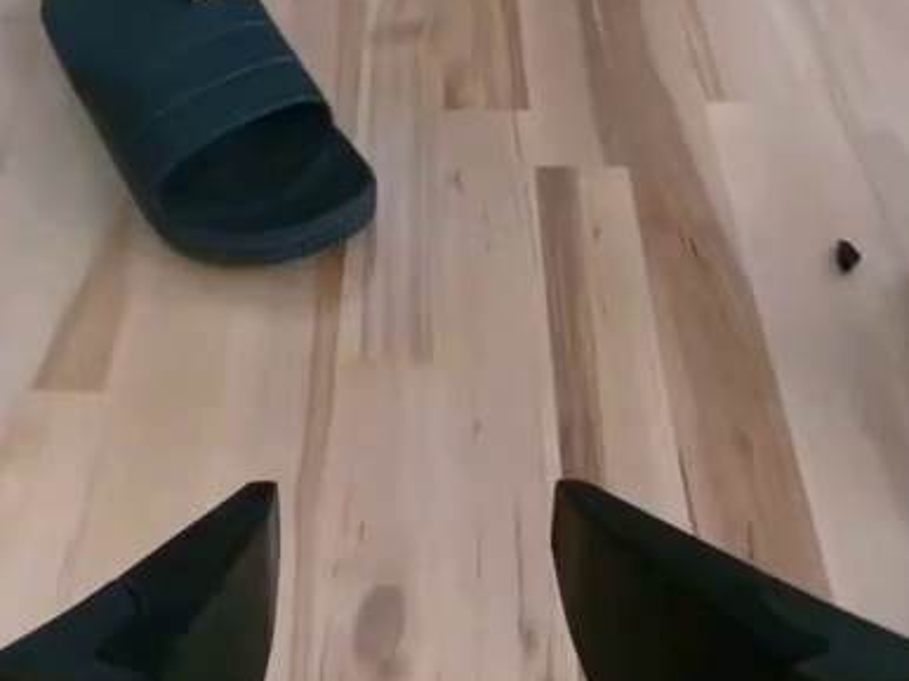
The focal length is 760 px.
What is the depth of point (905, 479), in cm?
27.8
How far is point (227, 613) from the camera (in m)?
0.076
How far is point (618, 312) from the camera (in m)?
0.323
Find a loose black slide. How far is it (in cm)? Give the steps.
Location: (213, 109)
Opposite edges: (114, 162), (290, 48)
Apparent size = √((290 − 114)² + (162 − 48)²) = 210 px
Real size ≈ 9.4 cm
Distance = focal length × real size ÷ apparent size = 760 × 9.4 ÷ 210 = 34.0 cm
